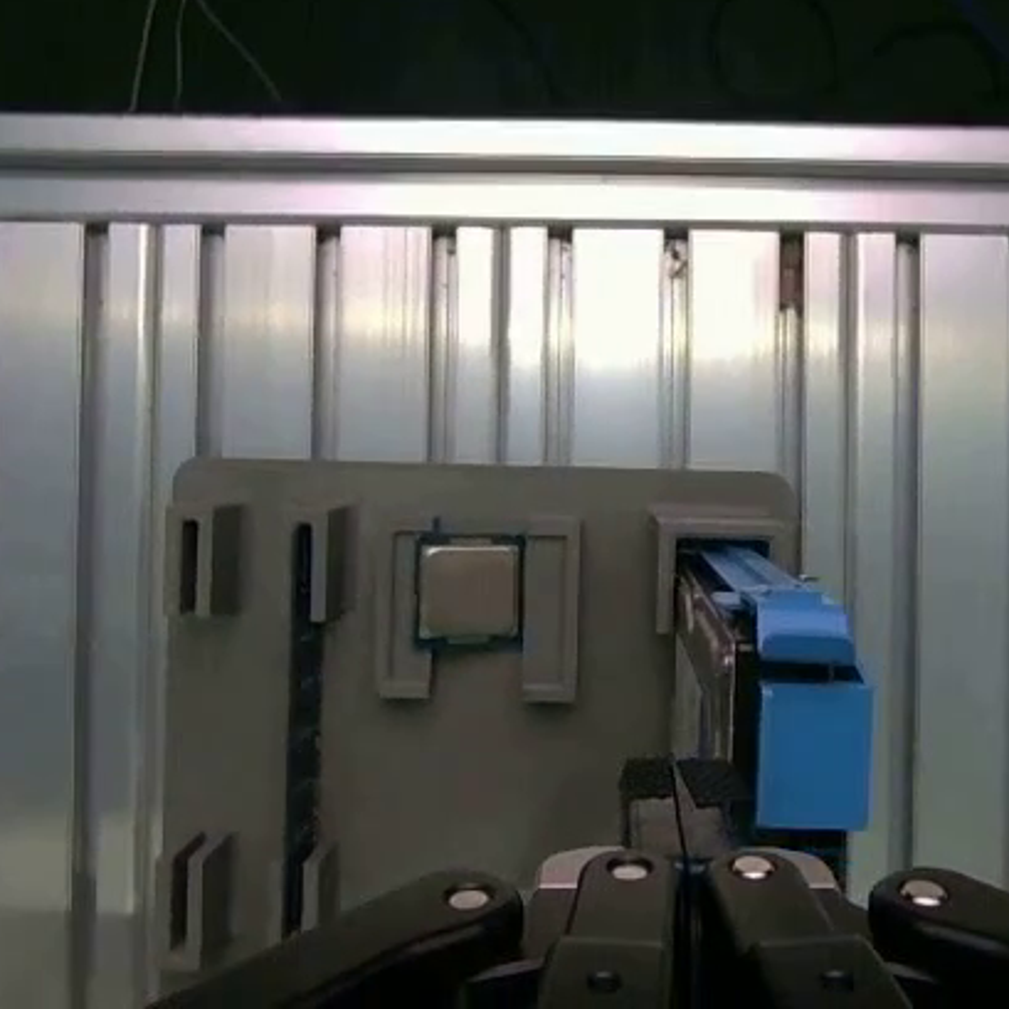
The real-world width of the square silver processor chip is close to 3.2 cm.
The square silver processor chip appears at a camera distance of 31.6 cm.
